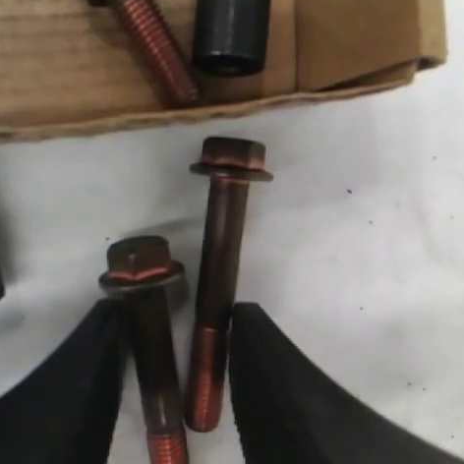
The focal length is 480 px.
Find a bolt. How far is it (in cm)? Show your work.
Location: (142, 266)
Edges: (141, 237), (145, 421)
Apparent span = √((145 - 141)² + (421 - 237)²) = 184 px
Physical span ≈ 4.5 cm
Depth = focal length × physical span / apparent span = 480 × 4.5 / 184 = 11.7 cm
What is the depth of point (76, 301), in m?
0.12
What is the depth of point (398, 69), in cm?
9.9
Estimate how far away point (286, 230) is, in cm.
13.3
